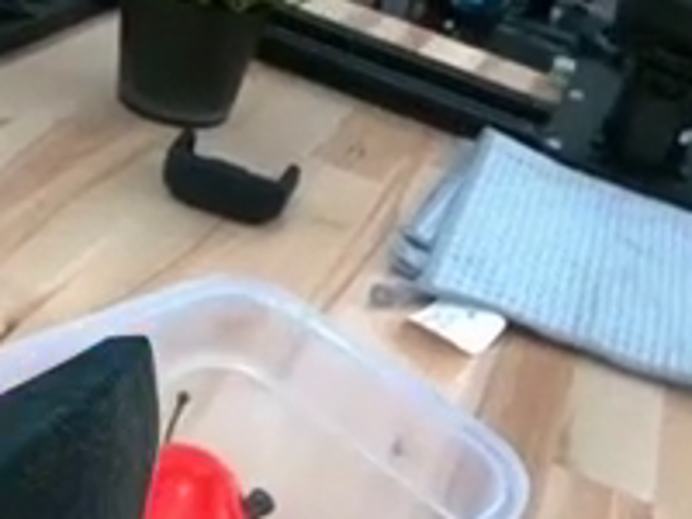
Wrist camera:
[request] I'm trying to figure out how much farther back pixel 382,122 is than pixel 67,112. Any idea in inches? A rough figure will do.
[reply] 4
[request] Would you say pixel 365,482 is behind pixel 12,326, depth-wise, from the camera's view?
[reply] nope
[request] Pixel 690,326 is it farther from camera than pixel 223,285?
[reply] yep
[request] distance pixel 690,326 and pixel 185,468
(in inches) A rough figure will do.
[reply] 13
